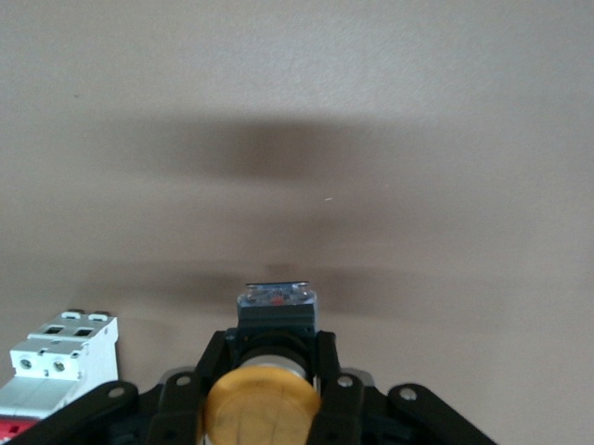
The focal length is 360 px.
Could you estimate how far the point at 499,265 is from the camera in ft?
0.707

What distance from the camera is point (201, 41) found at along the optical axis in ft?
0.596

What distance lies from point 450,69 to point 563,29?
0.057 m

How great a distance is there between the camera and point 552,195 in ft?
0.664

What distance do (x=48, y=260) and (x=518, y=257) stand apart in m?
0.284

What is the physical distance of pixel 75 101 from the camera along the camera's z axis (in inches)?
7.51

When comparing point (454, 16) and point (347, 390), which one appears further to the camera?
point (454, 16)

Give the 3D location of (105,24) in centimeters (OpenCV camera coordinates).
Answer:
(-9.8, -10.1, 18.0)

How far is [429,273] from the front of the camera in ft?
0.713

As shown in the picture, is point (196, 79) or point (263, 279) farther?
point (263, 279)

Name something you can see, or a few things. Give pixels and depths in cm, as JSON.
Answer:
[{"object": "yellow button", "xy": [264, 406], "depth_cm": 10.9}]

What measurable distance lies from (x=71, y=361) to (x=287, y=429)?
14.3 centimetres

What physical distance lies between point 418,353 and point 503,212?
0.340ft

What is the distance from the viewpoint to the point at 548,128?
192 millimetres

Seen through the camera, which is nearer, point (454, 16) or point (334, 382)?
point (334, 382)

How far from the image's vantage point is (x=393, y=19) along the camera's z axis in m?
0.178

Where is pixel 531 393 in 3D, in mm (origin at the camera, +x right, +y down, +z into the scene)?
(158, 116, 242)

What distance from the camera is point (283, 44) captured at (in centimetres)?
18.2
